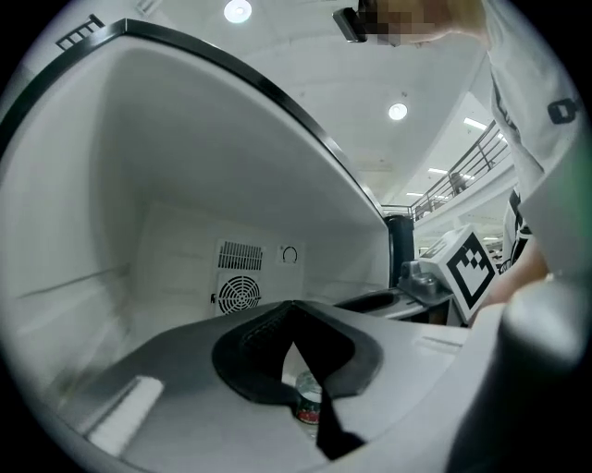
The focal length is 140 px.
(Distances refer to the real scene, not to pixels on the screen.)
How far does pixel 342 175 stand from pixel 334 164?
16 millimetres

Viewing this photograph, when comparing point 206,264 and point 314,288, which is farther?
point 314,288

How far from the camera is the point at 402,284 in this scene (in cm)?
14.0

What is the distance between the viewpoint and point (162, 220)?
163 mm

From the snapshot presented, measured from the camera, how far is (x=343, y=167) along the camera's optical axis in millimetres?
112

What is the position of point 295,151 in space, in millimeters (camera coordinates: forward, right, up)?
(91, 3, 57)

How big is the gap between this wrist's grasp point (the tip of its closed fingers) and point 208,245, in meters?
0.181

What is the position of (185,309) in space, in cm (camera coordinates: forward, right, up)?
(17.0, -16.6, -12.1)

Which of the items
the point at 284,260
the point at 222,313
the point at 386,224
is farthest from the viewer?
the point at 284,260

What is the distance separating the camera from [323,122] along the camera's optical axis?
13.610 ft

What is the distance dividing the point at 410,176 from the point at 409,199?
5.421 ft

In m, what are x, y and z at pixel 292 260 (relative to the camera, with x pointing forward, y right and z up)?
(0.340, 0.003, -0.072)

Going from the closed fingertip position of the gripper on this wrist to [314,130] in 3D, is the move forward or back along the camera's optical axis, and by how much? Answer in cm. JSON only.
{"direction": "back", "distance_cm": 2.2}

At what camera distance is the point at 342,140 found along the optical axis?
4.763 metres

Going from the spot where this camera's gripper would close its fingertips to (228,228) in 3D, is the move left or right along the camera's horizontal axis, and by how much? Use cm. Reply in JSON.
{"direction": "left", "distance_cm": 12.2}

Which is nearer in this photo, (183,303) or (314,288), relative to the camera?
(183,303)

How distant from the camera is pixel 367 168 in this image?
5.855m

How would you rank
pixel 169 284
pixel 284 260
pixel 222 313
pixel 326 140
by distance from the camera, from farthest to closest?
1. pixel 284 260
2. pixel 222 313
3. pixel 169 284
4. pixel 326 140

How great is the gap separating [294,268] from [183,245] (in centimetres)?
24.5

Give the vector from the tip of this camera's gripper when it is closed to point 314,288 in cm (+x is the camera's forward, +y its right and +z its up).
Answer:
(21.7, 4.7, -8.7)

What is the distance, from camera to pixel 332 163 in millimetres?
100

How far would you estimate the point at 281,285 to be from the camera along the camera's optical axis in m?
0.308

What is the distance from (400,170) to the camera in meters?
5.298

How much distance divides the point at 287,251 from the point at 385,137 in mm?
6335

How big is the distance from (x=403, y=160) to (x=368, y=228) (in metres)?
7.283

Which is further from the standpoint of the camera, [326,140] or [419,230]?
[419,230]

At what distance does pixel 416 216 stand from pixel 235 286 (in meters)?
7.283
